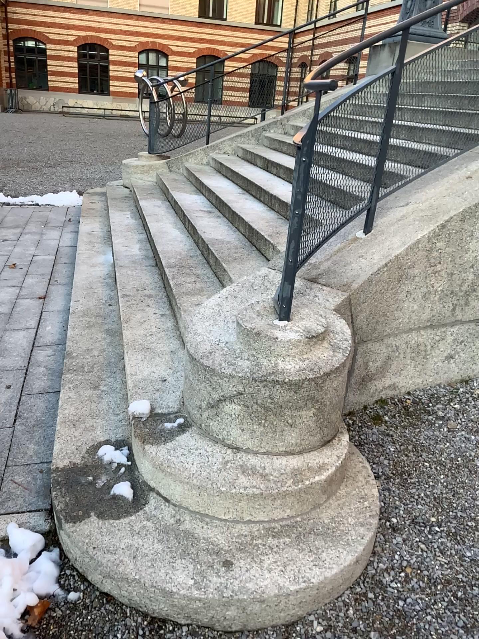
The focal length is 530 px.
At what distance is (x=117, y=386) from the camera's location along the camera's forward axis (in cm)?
269

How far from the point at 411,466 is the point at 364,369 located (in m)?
0.56

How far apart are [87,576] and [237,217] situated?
3.08 meters

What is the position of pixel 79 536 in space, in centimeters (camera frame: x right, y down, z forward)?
(-55, 78, 184)

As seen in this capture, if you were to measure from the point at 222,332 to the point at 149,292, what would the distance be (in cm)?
142

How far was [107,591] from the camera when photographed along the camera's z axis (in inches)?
69.7

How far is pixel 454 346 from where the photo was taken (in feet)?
10.2

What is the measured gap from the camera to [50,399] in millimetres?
2764

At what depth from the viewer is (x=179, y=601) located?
1.66m

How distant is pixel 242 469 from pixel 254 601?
44cm

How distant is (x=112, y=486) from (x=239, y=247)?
2.14 m

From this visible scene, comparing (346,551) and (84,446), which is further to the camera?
(84,446)

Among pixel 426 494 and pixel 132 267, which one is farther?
pixel 132 267

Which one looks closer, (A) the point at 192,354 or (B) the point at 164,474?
(B) the point at 164,474

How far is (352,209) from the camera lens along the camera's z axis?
2.70 meters

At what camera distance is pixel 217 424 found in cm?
207

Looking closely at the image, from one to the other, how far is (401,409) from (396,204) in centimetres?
113

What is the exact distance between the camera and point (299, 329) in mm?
2061

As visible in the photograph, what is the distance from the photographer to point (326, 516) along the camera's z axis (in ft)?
6.38

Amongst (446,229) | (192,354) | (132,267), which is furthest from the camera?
(132,267)

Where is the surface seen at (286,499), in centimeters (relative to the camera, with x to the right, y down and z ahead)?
(17, 67, 190)

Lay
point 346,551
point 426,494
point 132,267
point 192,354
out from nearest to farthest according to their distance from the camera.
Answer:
point 346,551 < point 192,354 < point 426,494 < point 132,267

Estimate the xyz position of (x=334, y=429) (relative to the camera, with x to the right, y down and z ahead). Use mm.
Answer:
(387, 473, 2137)
